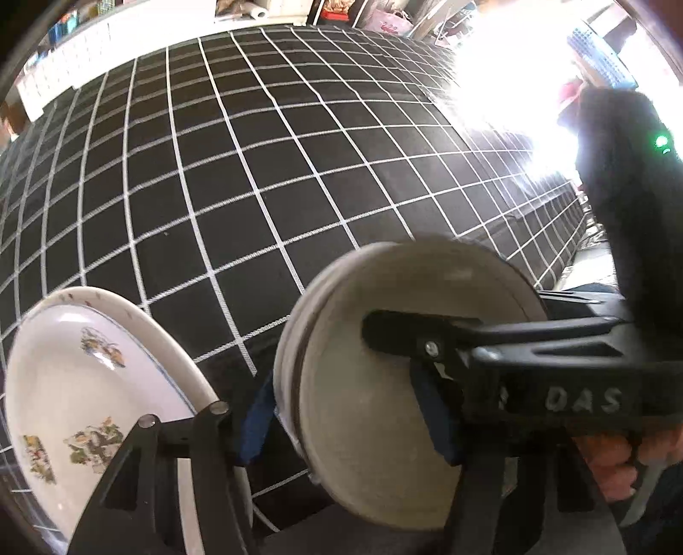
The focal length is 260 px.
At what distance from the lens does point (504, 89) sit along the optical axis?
0.554 metres

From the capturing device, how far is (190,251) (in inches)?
6.18

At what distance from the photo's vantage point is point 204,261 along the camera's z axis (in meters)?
0.160
